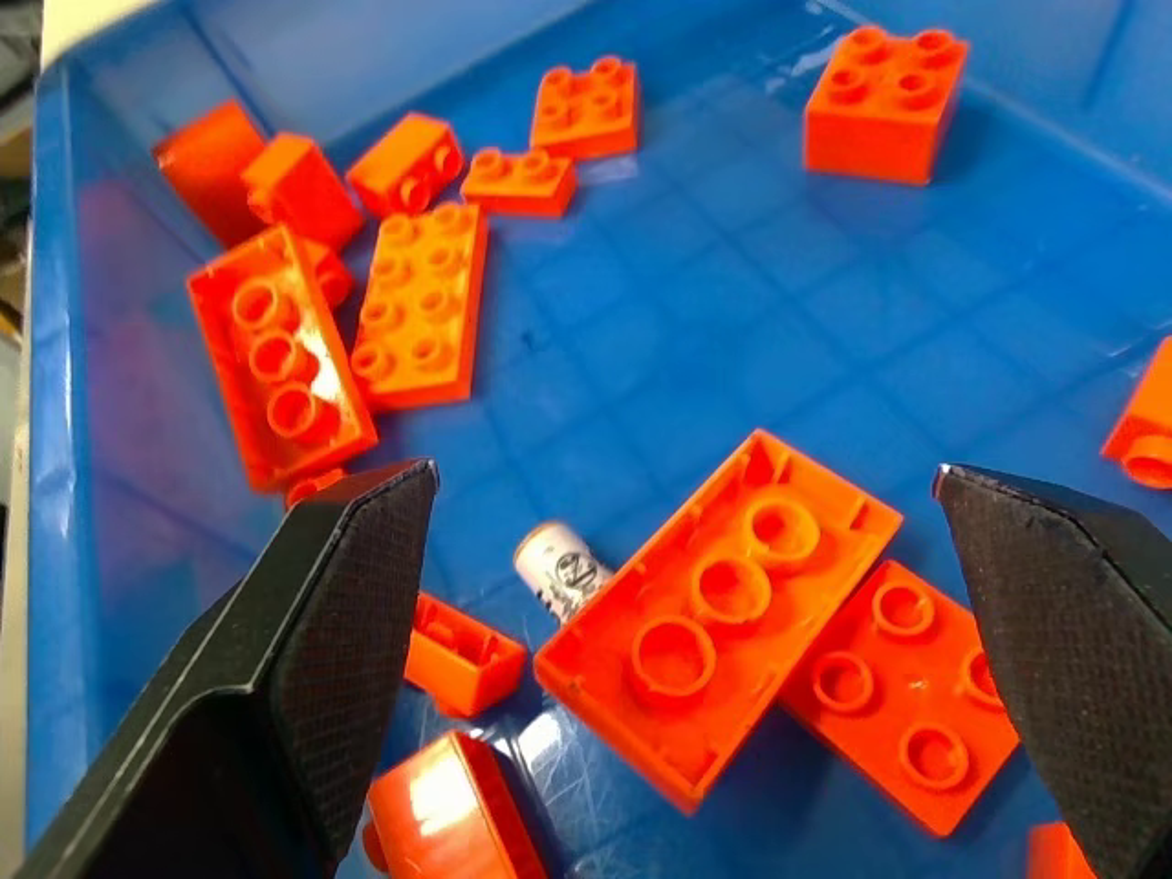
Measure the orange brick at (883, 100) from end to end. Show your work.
Real size ≈ 3.6 cm
Edge pixels: (873, 177), (892, 37)
Size in the image = √((892 − 873)² + (177 − 37)²) = 141 px
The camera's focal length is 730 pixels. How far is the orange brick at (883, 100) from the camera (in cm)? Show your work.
Distance from the camera = focal length × real size ÷ size in the image = 730 × 3.6 ÷ 141 = 18.6 cm
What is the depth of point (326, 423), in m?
0.177
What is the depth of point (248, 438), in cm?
17.4
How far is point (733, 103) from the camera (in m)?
0.223
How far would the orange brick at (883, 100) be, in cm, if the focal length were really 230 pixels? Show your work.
Distance from the camera = focal length × real size ÷ size in the image = 230 × 3.6 ÷ 141 = 5.9 cm
